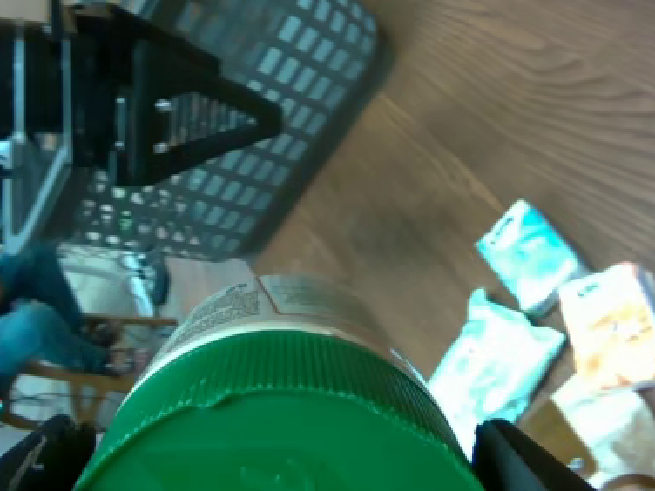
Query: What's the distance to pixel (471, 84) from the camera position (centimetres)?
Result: 53.9 cm or so.
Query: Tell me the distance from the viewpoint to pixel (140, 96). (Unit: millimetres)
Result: 249 mm.
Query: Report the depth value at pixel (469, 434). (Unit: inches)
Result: It's about 16.6 in away.
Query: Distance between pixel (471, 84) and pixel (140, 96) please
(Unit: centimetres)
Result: Somewhere around 37.4 cm.
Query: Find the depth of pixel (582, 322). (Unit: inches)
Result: That's 14.8 in.
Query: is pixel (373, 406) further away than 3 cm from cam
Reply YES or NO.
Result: YES.
